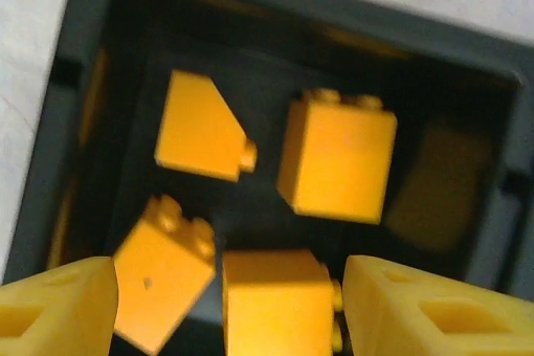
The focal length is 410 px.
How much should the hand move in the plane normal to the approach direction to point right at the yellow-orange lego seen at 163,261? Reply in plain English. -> In the gripper's own frame, pointing the fingers straight at the yellow-orange lego seen at 163,261 calls for a shift of 2.2 cm left and 3.3 cm down.
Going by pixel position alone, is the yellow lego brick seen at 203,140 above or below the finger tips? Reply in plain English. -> In the camera image, the yellow lego brick seen at 203,140 is above the finger tips.
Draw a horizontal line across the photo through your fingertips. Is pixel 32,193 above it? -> Yes.
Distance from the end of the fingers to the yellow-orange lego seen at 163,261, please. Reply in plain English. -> The separation between the fingertips and the yellow-orange lego seen at 163,261 measures 5.6 cm.
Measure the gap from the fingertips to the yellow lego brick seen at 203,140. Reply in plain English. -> The yellow lego brick seen at 203,140 sits 5.7 cm from the gripper's fingertips.
